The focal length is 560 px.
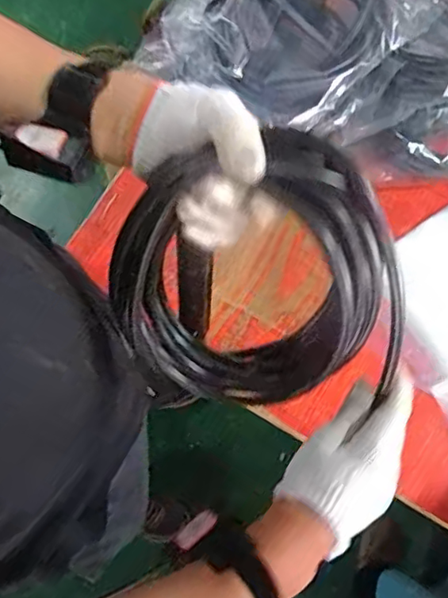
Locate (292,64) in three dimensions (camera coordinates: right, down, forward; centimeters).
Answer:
(9.3, -31.1, 76.6)

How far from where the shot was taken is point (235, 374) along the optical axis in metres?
0.510

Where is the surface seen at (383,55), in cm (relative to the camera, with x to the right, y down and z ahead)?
(21.7, -33.0, 77.8)

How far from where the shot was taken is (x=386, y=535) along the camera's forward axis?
1372 millimetres

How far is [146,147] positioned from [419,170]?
521 mm

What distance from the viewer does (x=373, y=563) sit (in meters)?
1.356

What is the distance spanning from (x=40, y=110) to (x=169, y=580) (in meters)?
0.364

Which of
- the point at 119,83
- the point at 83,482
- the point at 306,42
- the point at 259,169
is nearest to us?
the point at 259,169

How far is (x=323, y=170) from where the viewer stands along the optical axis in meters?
0.385

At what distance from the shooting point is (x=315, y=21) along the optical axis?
787 mm

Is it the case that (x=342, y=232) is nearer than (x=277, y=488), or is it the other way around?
(x=342, y=232)

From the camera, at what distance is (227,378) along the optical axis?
509 millimetres

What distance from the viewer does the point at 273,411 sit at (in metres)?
0.765

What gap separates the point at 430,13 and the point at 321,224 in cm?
57.5

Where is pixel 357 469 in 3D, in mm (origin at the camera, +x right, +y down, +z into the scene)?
(106, 135, 432)

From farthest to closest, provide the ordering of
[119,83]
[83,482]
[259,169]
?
[83,482] → [119,83] → [259,169]

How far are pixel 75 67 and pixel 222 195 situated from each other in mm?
161

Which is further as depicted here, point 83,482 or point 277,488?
point 83,482

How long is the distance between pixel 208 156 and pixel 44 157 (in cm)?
12.4

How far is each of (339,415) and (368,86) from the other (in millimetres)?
532

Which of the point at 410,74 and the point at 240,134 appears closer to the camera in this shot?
the point at 240,134

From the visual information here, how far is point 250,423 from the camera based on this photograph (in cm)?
104.5

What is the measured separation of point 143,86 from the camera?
450 millimetres
